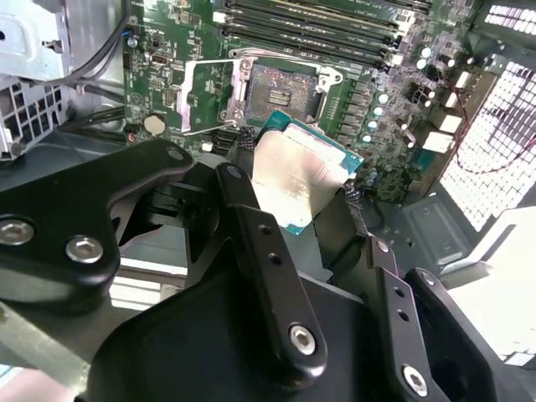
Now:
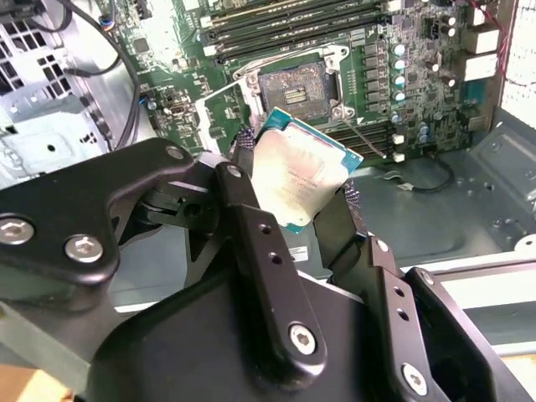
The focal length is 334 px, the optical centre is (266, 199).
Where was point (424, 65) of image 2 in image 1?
[395, 120]
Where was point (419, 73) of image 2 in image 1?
[389, 125]
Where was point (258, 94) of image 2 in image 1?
[246, 80]
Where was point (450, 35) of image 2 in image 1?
[426, 105]
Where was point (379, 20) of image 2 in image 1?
[378, 65]
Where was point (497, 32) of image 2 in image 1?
[459, 119]
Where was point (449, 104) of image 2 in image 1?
[400, 161]
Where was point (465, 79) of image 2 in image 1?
[423, 146]
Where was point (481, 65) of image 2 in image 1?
[438, 141]
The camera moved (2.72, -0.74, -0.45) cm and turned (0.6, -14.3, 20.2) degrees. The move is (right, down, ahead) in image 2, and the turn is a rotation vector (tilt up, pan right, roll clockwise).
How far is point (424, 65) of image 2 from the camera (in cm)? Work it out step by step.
Match in image 1: (395, 120)
Lens distortion: small
Corrected for the turn = (395, 120) rotated by (-0.6, 14.3, -20.2) degrees = (459, 53)
Shift in x = 459 − 424 = 35 px
Pixels from centre = 459 − 266 = 193 px
Depth = (focal length × move right − pixels from centre × move ahead) / shift = (334 × 2.72 − 193 × (-0.45)) / 35 = (908.48 − (-86.85)) / 35 = 995.33 / 35 = 28.4 cm
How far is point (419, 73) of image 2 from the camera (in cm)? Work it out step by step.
Match in image 1: (389, 125)
Lens distortion: small
Corrected for the turn = (389, 125) rotated by (-0.6, 14.3, -20.2) degrees = (454, 62)
Shift in x = 454 − 419 = 35 px
Pixels from centre = 454 − 266 = 188 px
Depth = (focal length × move right − pixels from centre × move ahead) / shift = (334 × 2.72 − 188 × (-0.45)) / 35 = (908.48 − (-84.6)) / 35 = 993.08 / 35 = 28.4 cm
